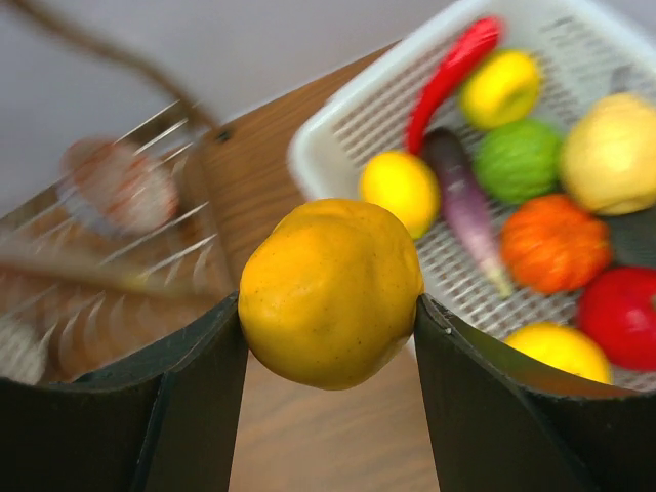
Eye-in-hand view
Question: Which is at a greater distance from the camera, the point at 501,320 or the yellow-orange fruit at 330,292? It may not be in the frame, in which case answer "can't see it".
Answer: The point at 501,320.

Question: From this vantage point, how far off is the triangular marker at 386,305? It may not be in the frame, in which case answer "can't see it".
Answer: can't see it

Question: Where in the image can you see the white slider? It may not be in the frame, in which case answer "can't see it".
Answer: can't see it

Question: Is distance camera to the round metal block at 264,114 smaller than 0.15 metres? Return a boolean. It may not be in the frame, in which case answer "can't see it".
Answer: can't see it

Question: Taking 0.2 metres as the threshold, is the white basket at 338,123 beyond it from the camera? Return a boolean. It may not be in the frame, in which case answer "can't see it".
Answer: True.

